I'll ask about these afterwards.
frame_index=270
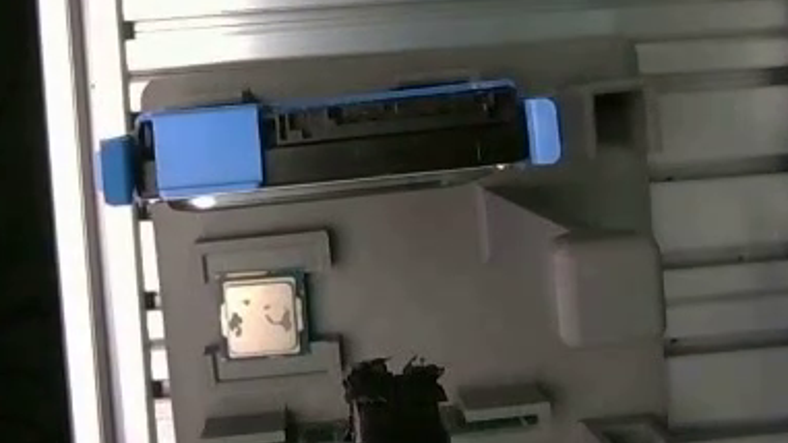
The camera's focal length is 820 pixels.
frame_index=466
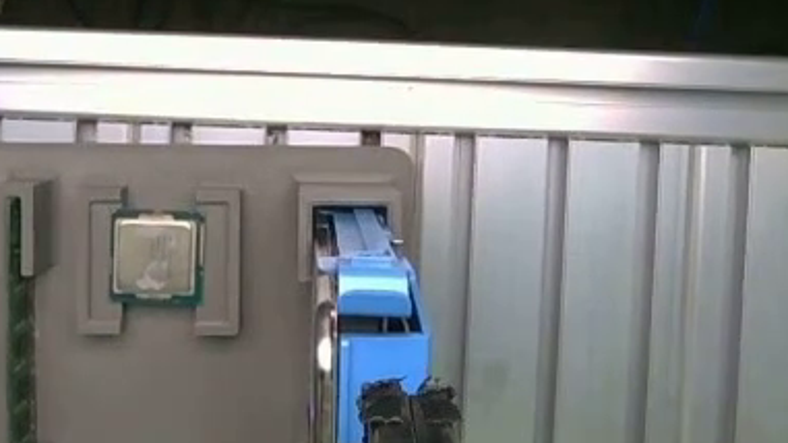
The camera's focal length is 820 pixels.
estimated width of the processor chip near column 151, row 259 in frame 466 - 36 millimeters.
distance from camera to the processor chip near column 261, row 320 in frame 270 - 339 millimeters.
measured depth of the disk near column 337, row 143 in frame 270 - 205 millimeters.
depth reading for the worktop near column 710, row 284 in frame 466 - 346 millimeters.
